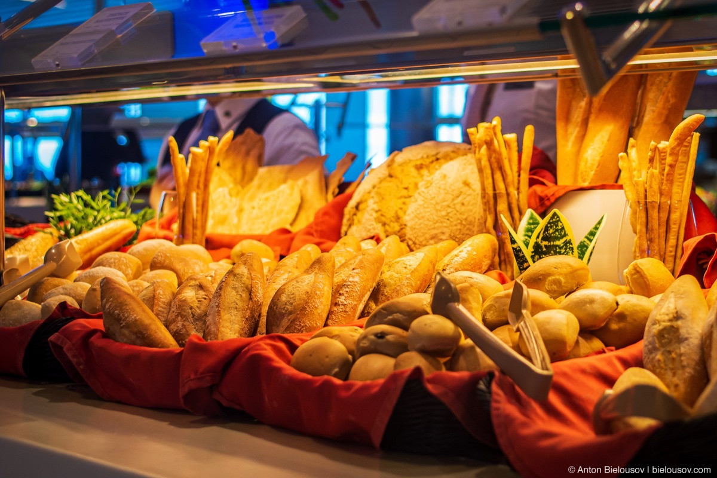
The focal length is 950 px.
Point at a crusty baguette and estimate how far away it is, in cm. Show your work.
Position in the image: (678, 340)
Opposite edges: (678, 398), (680, 276)
Apparent size = sqrt((680 - 678)^2 + (398 - 276)^2) = 122 px
Actual size ≈ 12.7 cm
Depth = focal length * actual size / apparent size = 950 * 12.7 / 122 = 98.9 cm
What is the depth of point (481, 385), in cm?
96.9
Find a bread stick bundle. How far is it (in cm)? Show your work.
Position in the image: (502, 183)
Opposite edges: (498, 117), (509, 276)
Apparent size = sqrt((509 - 498)^2 + (276 - 117)^2) = 159 px
Actual size ≈ 24.1 cm
Depth = focal length * actual size / apparent size = 950 * 24.1 / 159 = 144.0 cm
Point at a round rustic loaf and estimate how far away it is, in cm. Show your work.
Position in the image: (403, 190)
Opposite edges: (344, 218), (477, 178)
Apparent size = sqrt((477 - 344)^2 + (218 - 178)^2) = 139 px
Actual size ≈ 23.9 cm
Depth = focal length * actual size / apparent size = 950 * 23.9 / 139 = 163.3 cm
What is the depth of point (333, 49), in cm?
107.6
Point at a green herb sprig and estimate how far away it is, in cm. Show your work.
Position in the image: (94, 211)
Opposite edges: (45, 215), (151, 209)
Apparent size = sqrt((151 - 45)^2 + (215 - 209)^2) = 106 px
Actual size ≈ 20.5 cm
Depth = focal length * actual size / apparent size = 950 * 20.5 / 106 = 183.7 cm
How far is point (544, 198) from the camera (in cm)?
149.9
